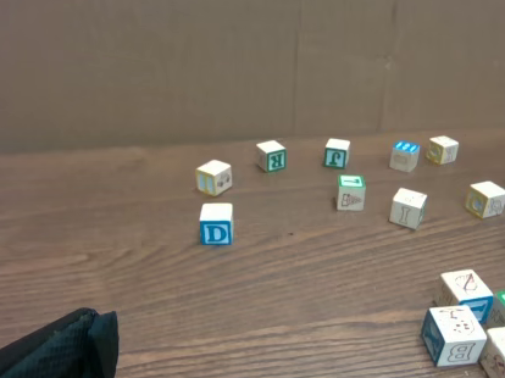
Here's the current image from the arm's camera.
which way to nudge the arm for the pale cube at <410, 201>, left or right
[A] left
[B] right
B
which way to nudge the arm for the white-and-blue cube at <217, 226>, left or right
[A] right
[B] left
B
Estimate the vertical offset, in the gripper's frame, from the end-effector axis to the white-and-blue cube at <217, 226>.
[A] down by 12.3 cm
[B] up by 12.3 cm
A
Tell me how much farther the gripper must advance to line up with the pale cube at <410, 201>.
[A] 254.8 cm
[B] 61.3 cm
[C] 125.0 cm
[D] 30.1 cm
D
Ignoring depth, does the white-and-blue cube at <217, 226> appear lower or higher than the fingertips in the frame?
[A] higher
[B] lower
A
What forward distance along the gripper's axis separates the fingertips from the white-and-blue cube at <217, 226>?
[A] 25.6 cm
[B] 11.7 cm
A
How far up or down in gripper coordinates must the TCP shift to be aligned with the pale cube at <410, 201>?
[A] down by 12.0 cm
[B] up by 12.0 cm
A
